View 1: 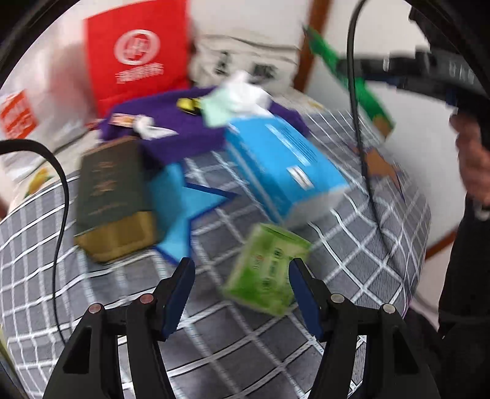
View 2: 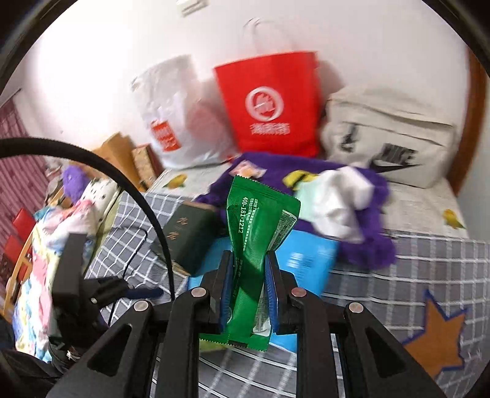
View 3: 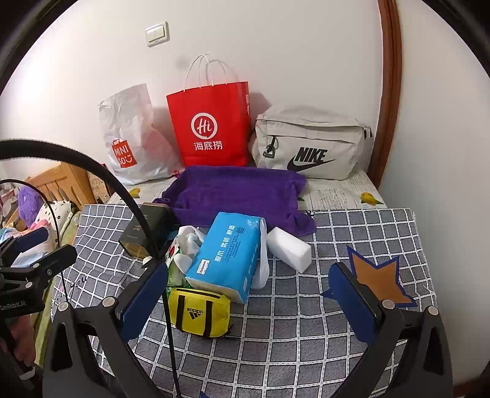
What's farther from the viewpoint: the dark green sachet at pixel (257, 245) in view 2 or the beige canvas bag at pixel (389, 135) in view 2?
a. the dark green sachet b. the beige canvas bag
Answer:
b.
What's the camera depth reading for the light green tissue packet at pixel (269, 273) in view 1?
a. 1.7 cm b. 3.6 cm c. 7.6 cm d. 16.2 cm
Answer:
d.
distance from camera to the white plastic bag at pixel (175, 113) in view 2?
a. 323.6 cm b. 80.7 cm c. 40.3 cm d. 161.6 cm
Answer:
c.
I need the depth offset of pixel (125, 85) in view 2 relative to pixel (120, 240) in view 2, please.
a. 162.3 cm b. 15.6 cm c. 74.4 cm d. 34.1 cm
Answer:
b.
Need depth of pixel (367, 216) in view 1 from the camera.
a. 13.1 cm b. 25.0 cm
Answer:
b.
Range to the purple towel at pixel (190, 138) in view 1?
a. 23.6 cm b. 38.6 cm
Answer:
a.
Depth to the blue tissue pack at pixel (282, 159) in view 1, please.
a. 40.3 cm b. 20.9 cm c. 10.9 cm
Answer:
b.
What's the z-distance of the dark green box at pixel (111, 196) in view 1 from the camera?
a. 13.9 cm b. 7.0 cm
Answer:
a.
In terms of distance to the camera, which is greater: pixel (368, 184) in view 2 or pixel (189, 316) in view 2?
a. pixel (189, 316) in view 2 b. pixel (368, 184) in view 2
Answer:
b.
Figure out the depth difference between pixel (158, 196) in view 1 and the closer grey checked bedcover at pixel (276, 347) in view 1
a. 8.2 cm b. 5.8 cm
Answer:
a.
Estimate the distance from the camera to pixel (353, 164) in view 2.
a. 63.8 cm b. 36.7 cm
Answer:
b.
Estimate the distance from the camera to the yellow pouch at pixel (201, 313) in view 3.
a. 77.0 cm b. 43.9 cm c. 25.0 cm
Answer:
c.
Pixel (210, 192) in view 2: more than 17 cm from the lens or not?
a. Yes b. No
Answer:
a.
